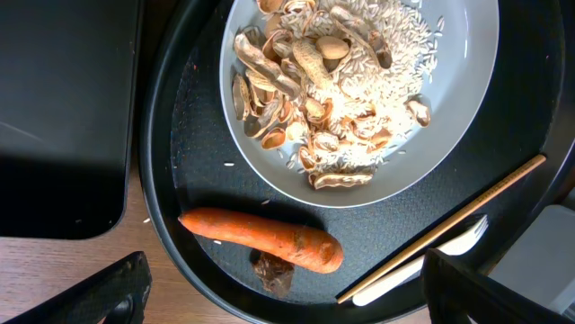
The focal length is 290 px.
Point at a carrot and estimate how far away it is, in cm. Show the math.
Location: (260, 238)
Edges: (189, 210), (342, 258)
Span in the image = √((342 - 189)² + (258 - 210)²) = 160 px
Physical span ≈ 12.4 cm
Depth = focal length × physical span / span in the image = 290 × 12.4 / 160 = 22.5 cm
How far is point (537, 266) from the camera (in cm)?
31.0
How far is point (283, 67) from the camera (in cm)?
16.6
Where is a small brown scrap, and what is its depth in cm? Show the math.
Location: (275, 273)
Edges: (252, 264), (291, 283)
Span in the image = √((291 - 252)² + (283 - 264)²) = 43 px
Physical span ≈ 3.5 cm
Depth = focal length × physical span / span in the image = 290 × 3.5 / 43 = 23.6 cm
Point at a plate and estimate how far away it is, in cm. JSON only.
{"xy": [467, 98], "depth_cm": 21.1}
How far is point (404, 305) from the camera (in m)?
0.307
